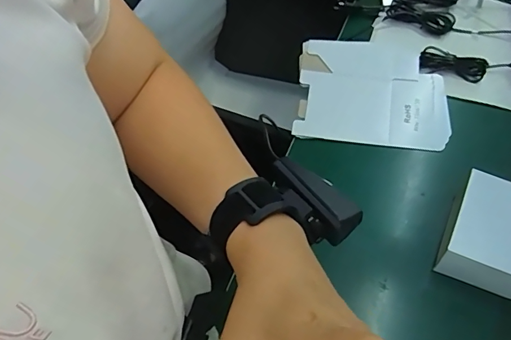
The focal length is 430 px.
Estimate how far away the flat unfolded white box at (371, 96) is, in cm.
56.6
